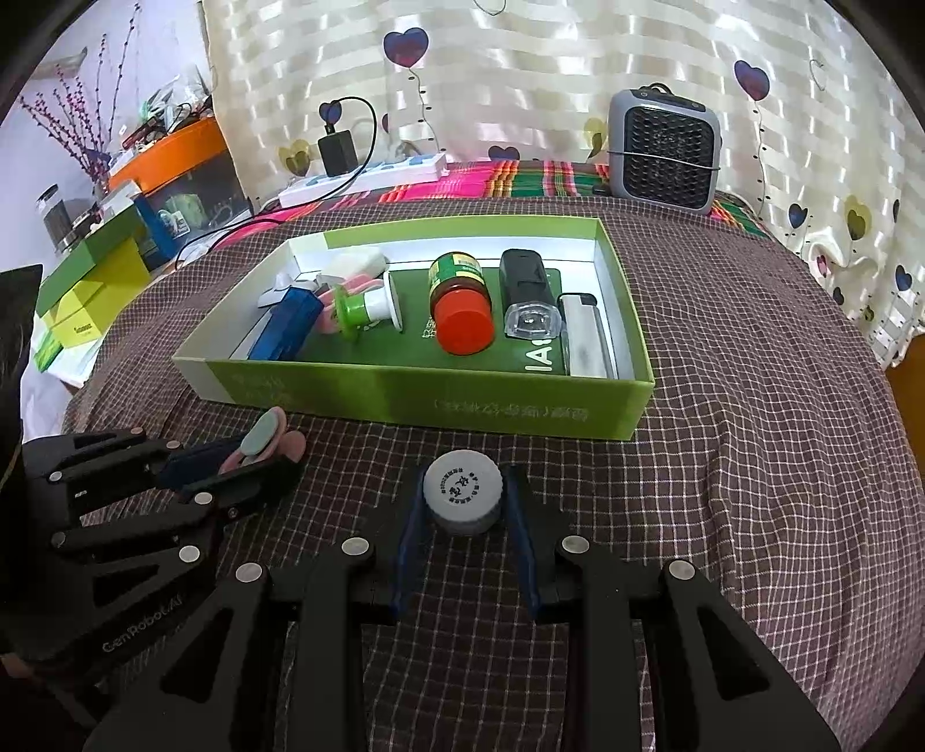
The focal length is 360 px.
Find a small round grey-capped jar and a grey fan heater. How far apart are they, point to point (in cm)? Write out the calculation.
Small round grey-capped jar: at (463, 483), depth ≈ 11.3 cm
Grey fan heater: at (665, 151), depth ≈ 24.0 cm
Difference in the image plane ≈ 32.2 cm
Depth difference = 24.0 - 11.3 = 12.7 cm
Total distance = √(difference in the image plane² + depth difference²) = √(32.2² + 12.7²) = 34.6 cm
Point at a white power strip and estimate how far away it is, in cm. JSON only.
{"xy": [365, 177], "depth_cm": 41.1}
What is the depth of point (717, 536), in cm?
9.7
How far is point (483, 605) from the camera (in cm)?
10.4
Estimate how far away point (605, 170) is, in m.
0.401
